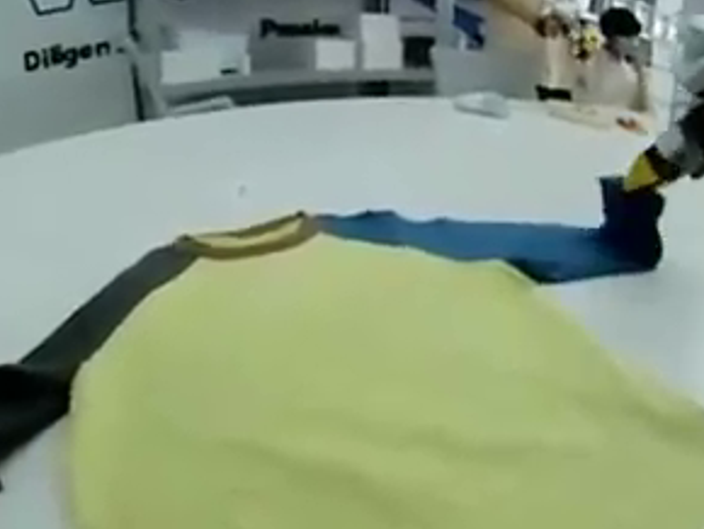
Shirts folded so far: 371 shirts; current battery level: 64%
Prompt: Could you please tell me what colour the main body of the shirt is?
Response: The main body of the shirt is yellow.

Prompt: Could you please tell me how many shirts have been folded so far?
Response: 371 shirts

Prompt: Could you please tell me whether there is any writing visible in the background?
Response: Yes, there is.

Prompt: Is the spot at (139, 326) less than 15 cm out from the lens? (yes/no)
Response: no

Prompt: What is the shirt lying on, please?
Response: On the white table

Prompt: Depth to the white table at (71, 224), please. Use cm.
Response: 51.4

